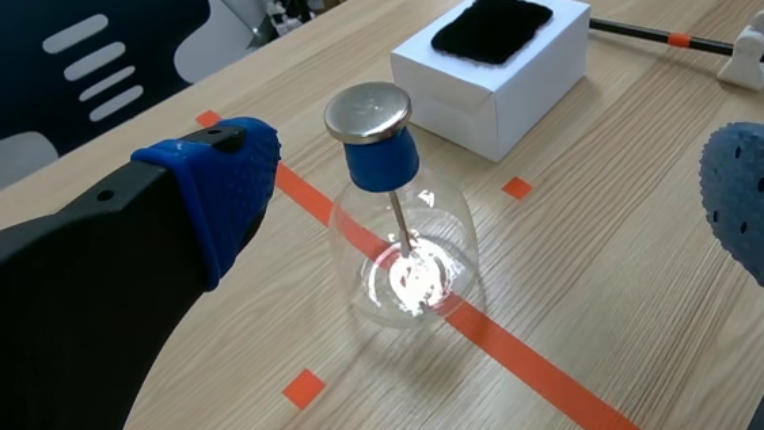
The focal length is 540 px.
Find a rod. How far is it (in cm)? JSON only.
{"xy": [676, 40], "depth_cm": 52.1}
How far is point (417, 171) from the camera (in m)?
0.302
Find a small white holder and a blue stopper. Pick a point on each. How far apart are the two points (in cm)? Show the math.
Small white holder: at (742, 71), depth ≈ 48.3 cm
Blue stopper: at (384, 166), depth ≈ 28.5 cm
Difference in the image plane ≈ 31.6 cm
Depth difference = 48.3 - 28.5 = 19.8 cm
Straight-line distance = sqrt(difference in the image plane^2 + depth difference^2) = sqrt(31.6^2 + 19.8^2) = 37.3 cm
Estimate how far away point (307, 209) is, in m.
0.443
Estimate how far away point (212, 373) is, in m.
0.342
